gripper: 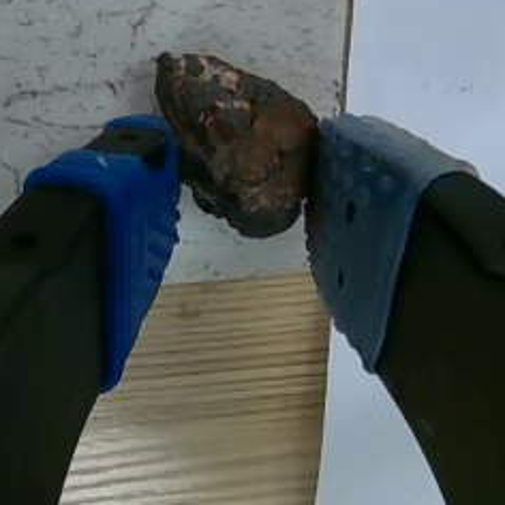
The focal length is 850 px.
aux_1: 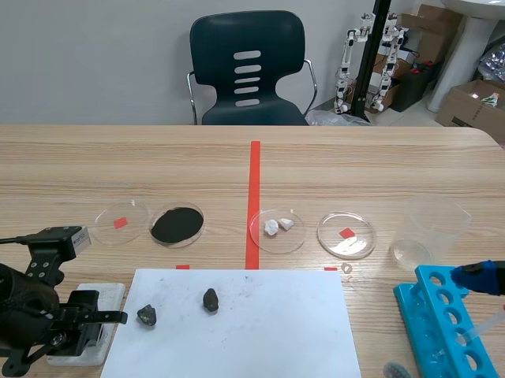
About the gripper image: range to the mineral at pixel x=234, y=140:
12.5cm
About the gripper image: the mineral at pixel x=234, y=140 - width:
2.1cm
